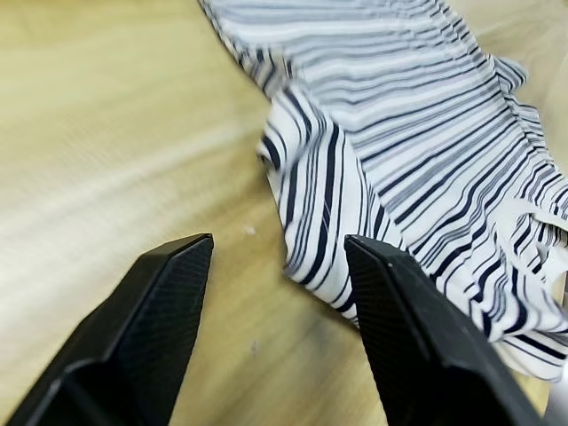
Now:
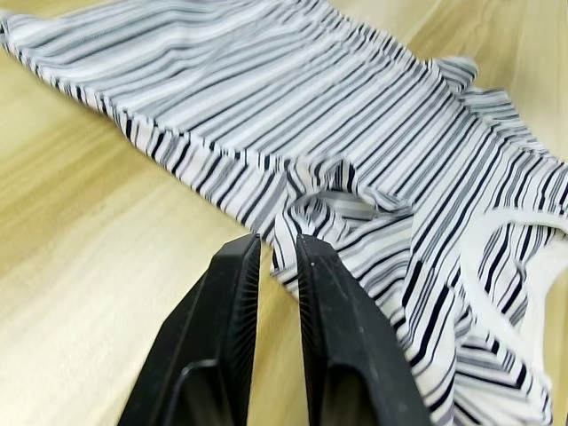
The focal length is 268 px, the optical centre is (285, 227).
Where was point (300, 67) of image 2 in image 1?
out of view
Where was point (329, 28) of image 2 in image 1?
out of view
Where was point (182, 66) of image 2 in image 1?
out of view
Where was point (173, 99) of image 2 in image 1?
out of view
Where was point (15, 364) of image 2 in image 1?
out of view
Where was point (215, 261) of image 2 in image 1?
on the gripper
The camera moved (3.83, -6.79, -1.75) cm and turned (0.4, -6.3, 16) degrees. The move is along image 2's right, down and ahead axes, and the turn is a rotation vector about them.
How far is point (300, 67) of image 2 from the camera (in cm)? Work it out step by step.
Match in image 1: out of view, so can't triangulate
Depth ≈ 24.4 cm
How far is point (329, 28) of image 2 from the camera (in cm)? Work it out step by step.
Match in image 1: out of view, so can't triangulate
Depth ≈ 28.2 cm
